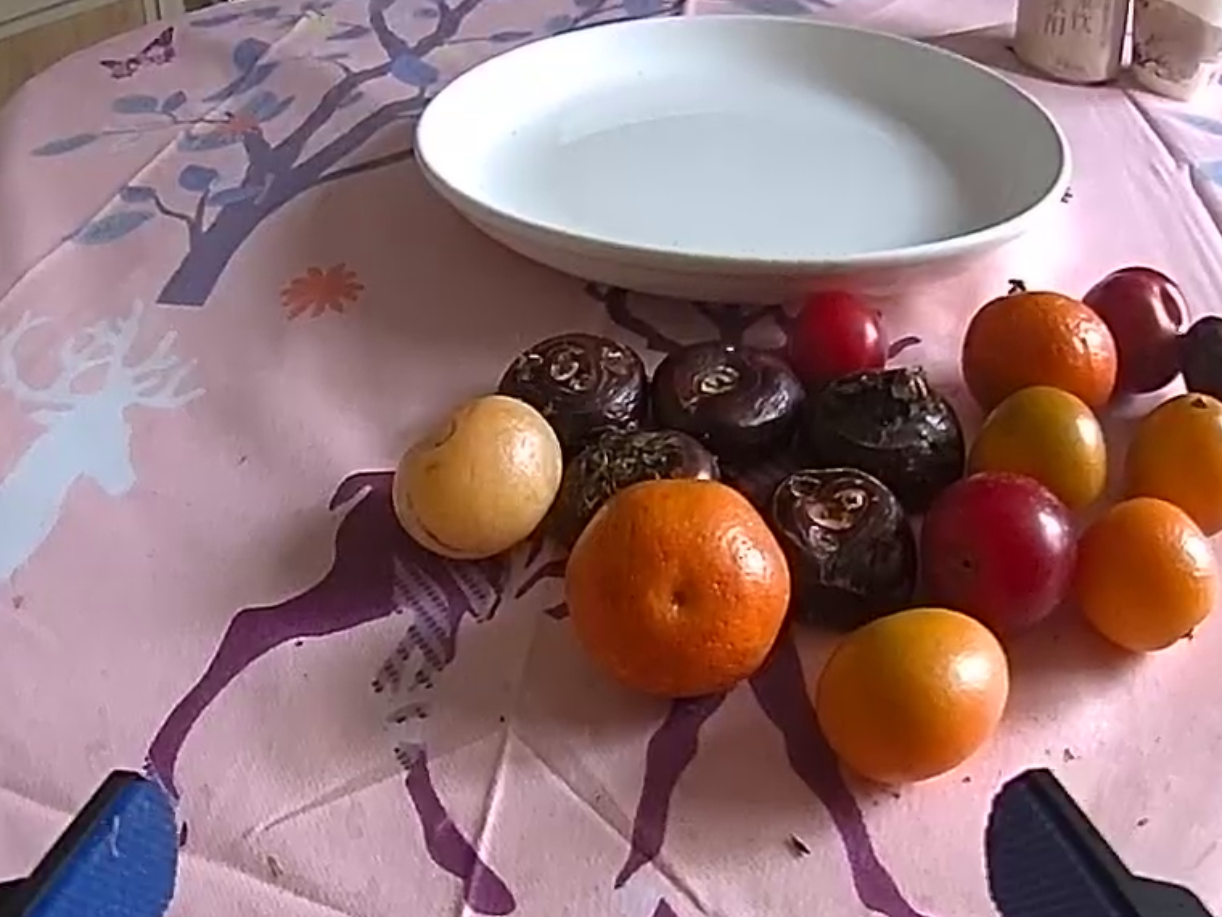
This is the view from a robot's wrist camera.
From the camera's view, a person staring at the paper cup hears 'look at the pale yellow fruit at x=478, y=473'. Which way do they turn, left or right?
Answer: Left
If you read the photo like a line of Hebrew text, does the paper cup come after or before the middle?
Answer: Before
